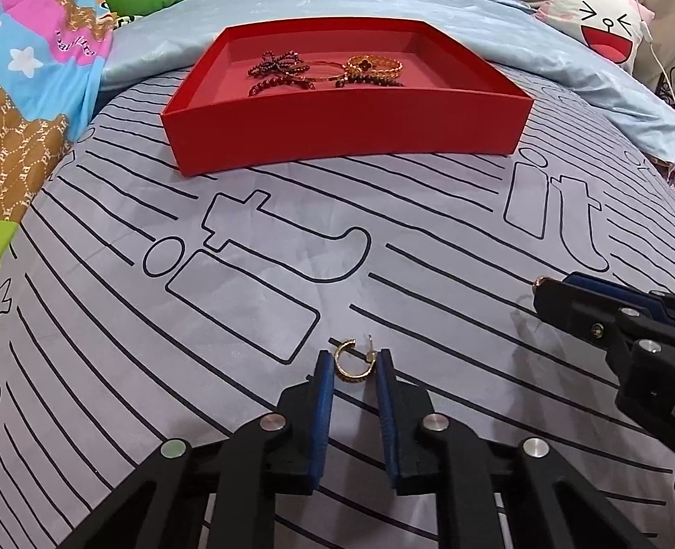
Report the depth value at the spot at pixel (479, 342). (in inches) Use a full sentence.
Seen from the camera, the spot at pixel (479, 342) lies at a depth of 5.2 inches.
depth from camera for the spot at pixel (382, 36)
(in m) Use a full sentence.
Along the camera's viewing axis, the spot at pixel (382, 36) is 0.318 meters out.
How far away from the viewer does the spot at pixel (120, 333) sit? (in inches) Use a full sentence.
The camera sees the spot at pixel (120, 333) at a depth of 5.2 inches.
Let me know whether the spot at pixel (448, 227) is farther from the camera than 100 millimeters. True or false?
True
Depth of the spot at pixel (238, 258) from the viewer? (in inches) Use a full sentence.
From where the picture was taken, the spot at pixel (238, 258) is about 6.2 inches away.
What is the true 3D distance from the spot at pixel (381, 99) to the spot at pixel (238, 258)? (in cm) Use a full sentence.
The spot at pixel (238, 258) lies at a distance from the spot at pixel (381, 99) of about 11.7 centimeters.
